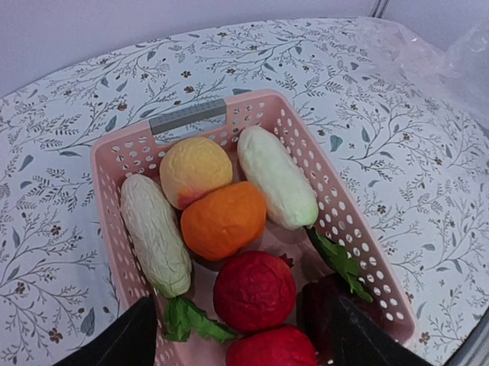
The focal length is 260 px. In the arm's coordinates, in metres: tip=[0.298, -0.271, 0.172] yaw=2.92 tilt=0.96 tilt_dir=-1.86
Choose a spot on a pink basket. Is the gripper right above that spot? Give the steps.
Pink basket: pixel (130, 150)
Where the gripper would land: (229, 311)
Error right in the picture: about -0.106 m
Error up in the picture: about 0.147 m
Picture right, in the arm's axes = (cos(yaw), sin(yaw)) = (cos(2.92), sin(2.92)) = (-0.976, 0.220)
Picture up, in the arm's axes = (-sin(yaw), cos(yaw)) = (-0.220, -0.976)
Move = error right * picture right + error up * picture up = -0.106 * (-0.976, 0.220) + 0.147 * (-0.220, -0.976) = (0.071, -0.167) m
Target = tip + move = (0.298, -0.271) + (0.071, -0.167) = (0.369, -0.438) m
Length of the move = sqrt(0.071^2 + (-0.167)^2) = 0.181 m
Lined up (within 0.02 m)? 0.181 >= 0.02, so no
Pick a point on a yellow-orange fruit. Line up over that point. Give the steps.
Yellow-orange fruit: pixel (195, 167)
Where the gripper would land: (229, 311)
Error right in the picture: about -0.034 m
Error up in the picture: about 0.123 m
Picture right, in the arm's axes = (cos(yaw), sin(yaw)) = (cos(2.92), sin(2.92)) = (-0.976, 0.220)
Picture up, in the arm's axes = (-sin(yaw), cos(yaw)) = (-0.220, -0.976)
Move = error right * picture right + error up * picture up = -0.034 * (-0.976, 0.220) + 0.123 * (-0.220, -0.976) = (0.006, -0.128) m
Target = tip + move = (0.298, -0.271) + (0.006, -0.128) = (0.304, -0.399) m
Length of the move = sqrt(0.006^2 + (-0.128)^2) = 0.128 m
Lined up before moving (within 0.02 m)? 0.128 >= 0.02, so no
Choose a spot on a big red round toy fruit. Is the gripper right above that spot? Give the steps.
Big red round toy fruit: pixel (255, 286)
Where the gripper would land: (229, 311)
Error right in the picture: about 0.020 m
Error up in the picture: about 0.021 m
Picture right, in the arm's axes = (cos(yaw), sin(yaw)) = (cos(2.92), sin(2.92)) = (-0.976, 0.220)
Picture up, in the arm's axes = (-sin(yaw), cos(yaw)) = (-0.220, -0.976)
Move = error right * picture right + error up * picture up = 0.020 * (-0.976, 0.220) + 0.021 * (-0.220, -0.976) = (-0.024, -0.016) m
Target = tip + move = (0.298, -0.271) + (-0.024, -0.016) = (0.274, -0.287) m
Length of the move = sqrt((-0.024)^2 + (-0.016)^2) = 0.029 m
Lined up (within 0.02 m)? 0.029 >= 0.02, so no
